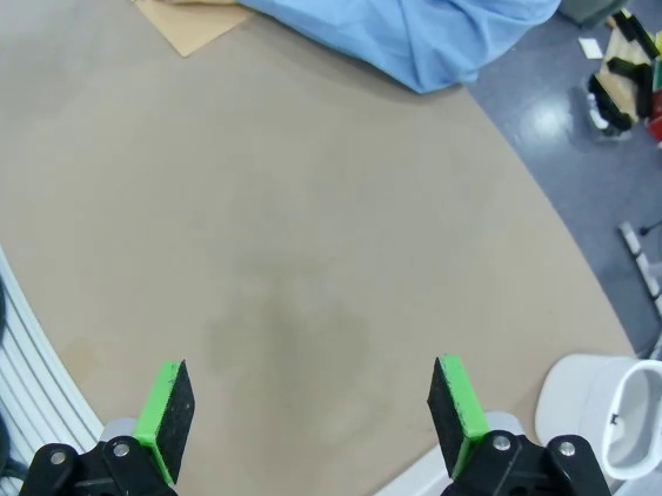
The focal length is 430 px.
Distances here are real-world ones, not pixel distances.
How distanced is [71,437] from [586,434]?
686 millimetres

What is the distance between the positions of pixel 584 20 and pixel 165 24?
2036 millimetres

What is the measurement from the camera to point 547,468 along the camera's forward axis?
0.084m

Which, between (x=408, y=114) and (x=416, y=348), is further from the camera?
(x=408, y=114)

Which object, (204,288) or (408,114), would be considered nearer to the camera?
(204,288)

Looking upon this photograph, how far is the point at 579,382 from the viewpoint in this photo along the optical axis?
41.1 centimetres

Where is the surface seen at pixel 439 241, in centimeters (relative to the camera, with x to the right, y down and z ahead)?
(12.4, -0.7, 48.1)

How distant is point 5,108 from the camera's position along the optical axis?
1.426 ft

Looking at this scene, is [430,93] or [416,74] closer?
[416,74]

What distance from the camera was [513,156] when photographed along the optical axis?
511mm

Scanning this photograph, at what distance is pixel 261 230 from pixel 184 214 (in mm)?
88

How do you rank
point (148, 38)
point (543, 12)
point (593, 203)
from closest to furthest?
point (543, 12)
point (148, 38)
point (593, 203)

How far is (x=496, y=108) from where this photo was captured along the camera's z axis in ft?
4.991

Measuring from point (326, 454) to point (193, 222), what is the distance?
0.292 meters

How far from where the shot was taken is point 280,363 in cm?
44.0

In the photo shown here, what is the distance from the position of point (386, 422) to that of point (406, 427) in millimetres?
25

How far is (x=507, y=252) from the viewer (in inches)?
19.31

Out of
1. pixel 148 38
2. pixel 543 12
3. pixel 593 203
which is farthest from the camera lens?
pixel 593 203

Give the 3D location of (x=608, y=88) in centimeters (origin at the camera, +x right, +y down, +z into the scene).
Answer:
(121.7, -69.4, 150.0)

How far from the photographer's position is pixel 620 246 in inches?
60.27

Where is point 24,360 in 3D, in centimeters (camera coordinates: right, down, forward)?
(-47.1, 17.3, 52.2)

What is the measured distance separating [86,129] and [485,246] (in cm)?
50.1

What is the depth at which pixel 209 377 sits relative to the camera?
42.8 cm
